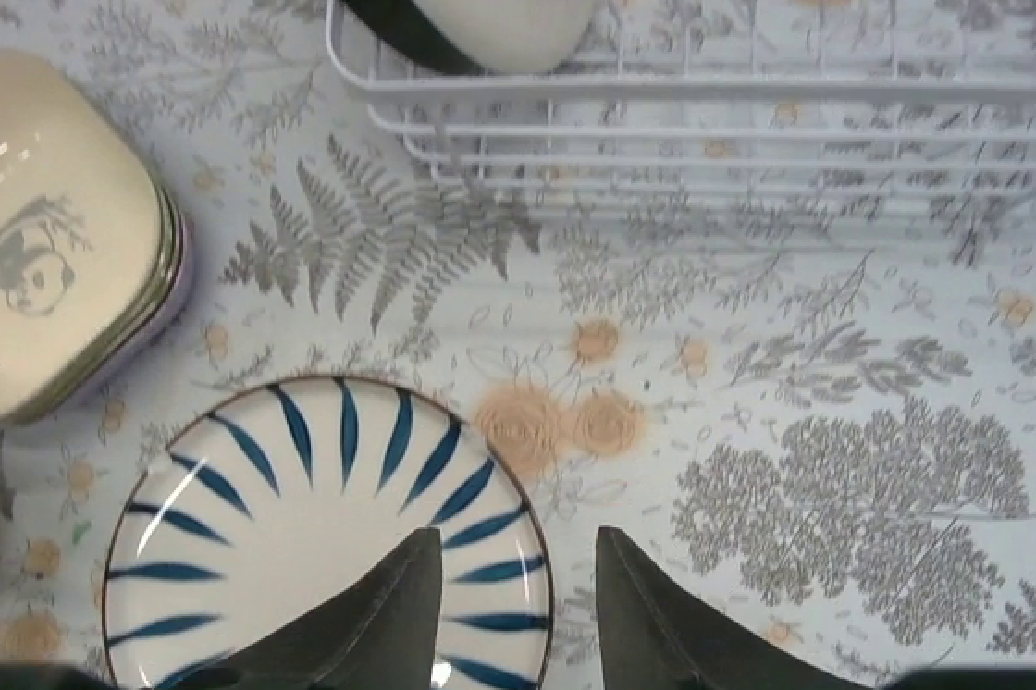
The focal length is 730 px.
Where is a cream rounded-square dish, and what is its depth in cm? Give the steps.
Location: (45, 202)
Edge pixels: (48, 63), (48, 391)
Apparent span = 391 - 63 = 328 px
True span ≈ 14.2 cm
Depth = focal length · true span / apparent span = 730 · 14.2 / 328 = 31.6 cm
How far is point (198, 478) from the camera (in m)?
0.335
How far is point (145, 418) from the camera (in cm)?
35.1
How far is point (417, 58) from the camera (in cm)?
26.9
